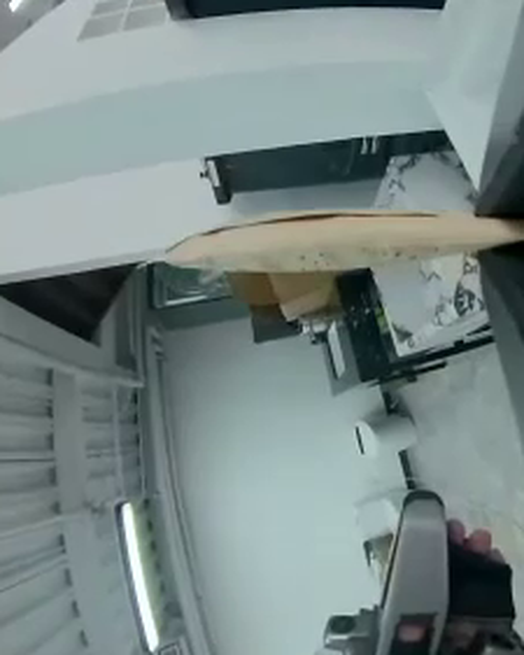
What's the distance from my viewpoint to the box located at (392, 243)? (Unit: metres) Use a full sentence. The z-distance from the camera to the box located at (392, 243) is 0.1 metres.
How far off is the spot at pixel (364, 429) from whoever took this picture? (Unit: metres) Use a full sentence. Seen from the camera, the spot at pixel (364, 429) lies at a depth of 3.6 metres.
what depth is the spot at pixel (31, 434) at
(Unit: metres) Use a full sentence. The camera sees the spot at pixel (31, 434) at a depth of 2.3 metres.
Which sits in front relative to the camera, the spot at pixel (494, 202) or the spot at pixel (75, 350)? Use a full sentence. Between the spot at pixel (494, 202) and the spot at pixel (75, 350), the one closer to the camera is the spot at pixel (494, 202).
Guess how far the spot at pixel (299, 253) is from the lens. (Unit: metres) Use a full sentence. In camera coordinates, the spot at pixel (299, 253) has a depth of 0.1 metres.
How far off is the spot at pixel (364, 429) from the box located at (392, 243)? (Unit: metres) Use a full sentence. The direct distance between the box located at (392, 243) and the spot at pixel (364, 429) works out to 3.8 metres.
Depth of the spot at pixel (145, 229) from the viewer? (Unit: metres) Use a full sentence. Along the camera's viewing axis, the spot at pixel (145, 229) is 1.5 metres out.
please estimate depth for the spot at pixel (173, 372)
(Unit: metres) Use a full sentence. The depth of the spot at pixel (173, 372) is 4.1 metres.
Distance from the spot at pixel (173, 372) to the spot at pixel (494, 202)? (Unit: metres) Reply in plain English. Straight-line distance, the spot at pixel (494, 202) to the spot at pixel (173, 372): 4.1 metres.
